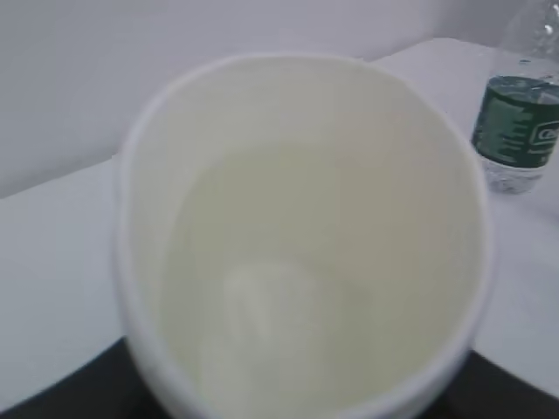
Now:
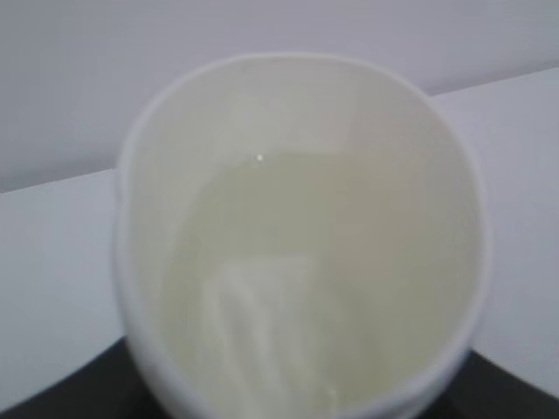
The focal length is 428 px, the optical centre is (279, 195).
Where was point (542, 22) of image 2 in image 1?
[291, 43]
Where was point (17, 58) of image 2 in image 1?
out of view
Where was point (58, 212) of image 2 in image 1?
out of view
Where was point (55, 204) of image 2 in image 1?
out of view
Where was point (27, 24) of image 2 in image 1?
out of view
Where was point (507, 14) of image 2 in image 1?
[252, 40]
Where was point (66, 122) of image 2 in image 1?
out of view
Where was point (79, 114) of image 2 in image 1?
out of view
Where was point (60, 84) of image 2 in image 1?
out of view
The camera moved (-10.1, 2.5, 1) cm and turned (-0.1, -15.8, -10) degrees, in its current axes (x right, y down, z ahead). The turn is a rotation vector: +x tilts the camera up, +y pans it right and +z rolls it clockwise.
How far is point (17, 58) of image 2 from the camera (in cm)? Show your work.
Same point in image 1: out of view, so can't triangulate
Depth by eye ≈ 28.5 cm
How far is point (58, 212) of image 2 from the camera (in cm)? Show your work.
Same point in image 1: out of view, so can't triangulate
Depth by eye ≈ 29.6 cm
